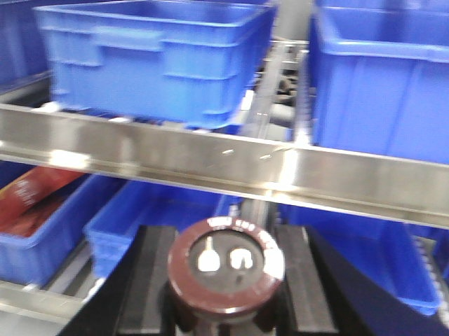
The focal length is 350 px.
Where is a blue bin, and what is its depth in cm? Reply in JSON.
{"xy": [165, 204], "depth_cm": 122.2}
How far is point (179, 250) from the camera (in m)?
0.10
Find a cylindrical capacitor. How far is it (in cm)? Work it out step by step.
Location: (226, 262)
Edge pixels: (169, 276), (283, 276)
Size in pixels = 283 - 169 = 114 px
Real size ≈ 2.9 cm
Depth = focal length × real size / size in pixels = 350 × 2.9 / 114 = 8.9 cm
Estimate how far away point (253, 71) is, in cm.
77.6
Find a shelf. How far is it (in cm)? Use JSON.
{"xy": [210, 159], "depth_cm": 53.8}
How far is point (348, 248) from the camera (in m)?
1.09
